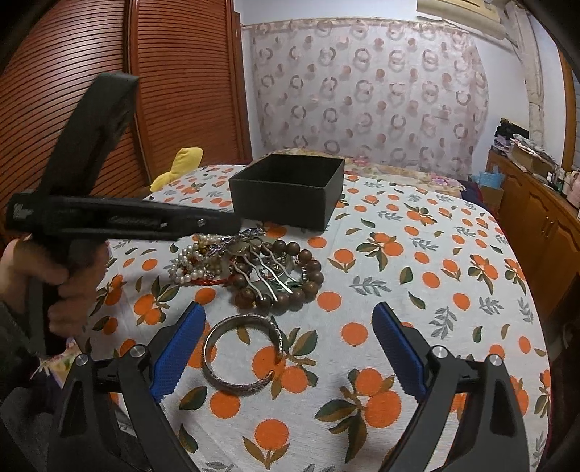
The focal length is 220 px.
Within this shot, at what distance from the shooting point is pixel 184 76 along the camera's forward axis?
768 millimetres

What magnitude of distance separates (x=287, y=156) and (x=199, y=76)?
1001mm

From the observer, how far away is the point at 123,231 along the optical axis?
3.70 inches

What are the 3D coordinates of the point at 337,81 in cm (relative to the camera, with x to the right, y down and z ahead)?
(45.3, -151.0, 162.3)

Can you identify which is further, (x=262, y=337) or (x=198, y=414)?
(x=262, y=337)

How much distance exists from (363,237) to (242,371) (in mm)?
195

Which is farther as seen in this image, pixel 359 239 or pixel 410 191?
pixel 410 191

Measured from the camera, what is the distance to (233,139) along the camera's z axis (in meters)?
1.284

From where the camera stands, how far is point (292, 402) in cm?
11.9

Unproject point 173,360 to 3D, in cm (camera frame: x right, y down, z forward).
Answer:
(-4.8, 4.8, 7.5)

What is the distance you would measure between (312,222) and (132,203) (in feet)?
0.667

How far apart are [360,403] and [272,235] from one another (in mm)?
204

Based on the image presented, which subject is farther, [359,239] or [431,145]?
[431,145]

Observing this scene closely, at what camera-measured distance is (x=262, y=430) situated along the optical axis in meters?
0.103

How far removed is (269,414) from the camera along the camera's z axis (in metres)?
0.112

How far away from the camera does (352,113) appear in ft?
5.794

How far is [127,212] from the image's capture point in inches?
3.52
